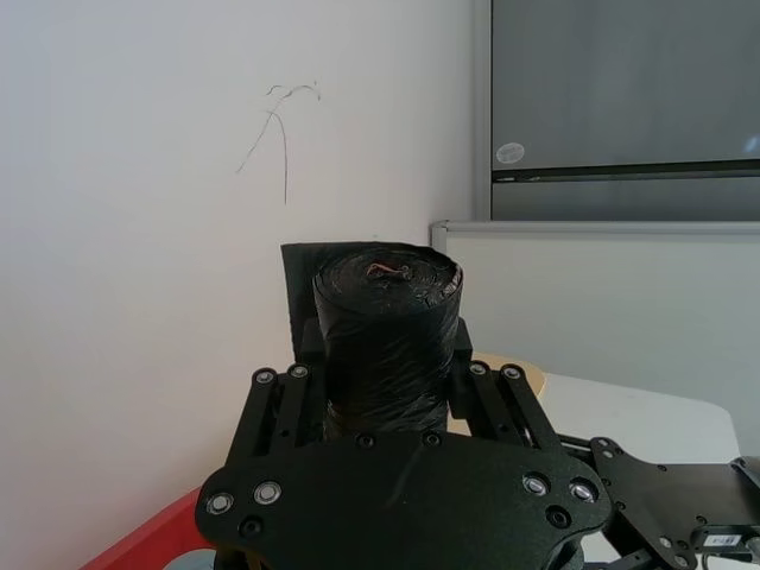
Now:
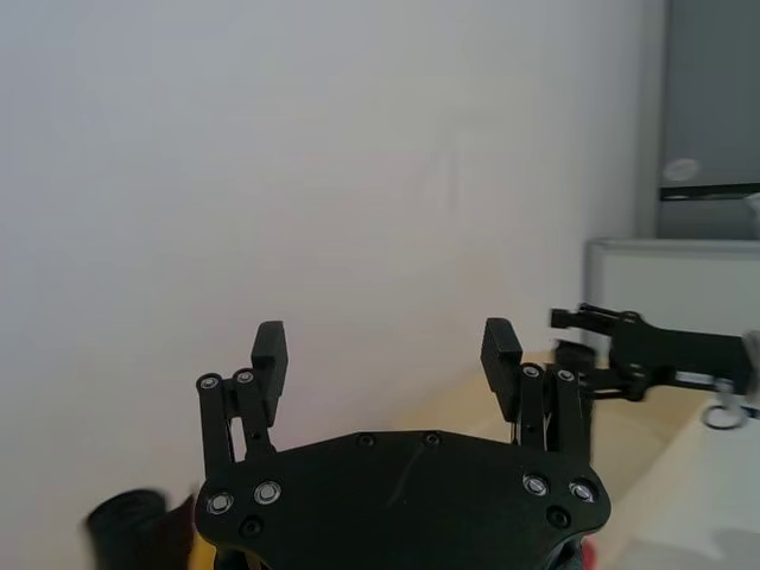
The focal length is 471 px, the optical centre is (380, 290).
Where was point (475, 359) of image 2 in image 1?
hidden
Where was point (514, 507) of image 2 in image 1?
on the gripper
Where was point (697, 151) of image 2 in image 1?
[522, 136]
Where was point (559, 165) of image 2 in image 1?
[399, 147]
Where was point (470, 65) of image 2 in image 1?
[295, 30]
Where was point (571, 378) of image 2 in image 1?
on the gripper
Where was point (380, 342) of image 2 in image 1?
[204, 358]
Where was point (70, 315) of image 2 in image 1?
out of view
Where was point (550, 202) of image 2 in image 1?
[391, 185]
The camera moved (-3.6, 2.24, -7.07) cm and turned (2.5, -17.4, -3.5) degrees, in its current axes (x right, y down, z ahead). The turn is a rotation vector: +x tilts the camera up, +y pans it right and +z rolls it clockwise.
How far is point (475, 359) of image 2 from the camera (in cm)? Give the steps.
Same point in image 1: hidden, so can't triangulate
Depth: about 74.9 cm
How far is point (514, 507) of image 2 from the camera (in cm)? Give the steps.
Same point in image 1: it moves with the camera, so can't triangulate
Depth: about 9.4 cm
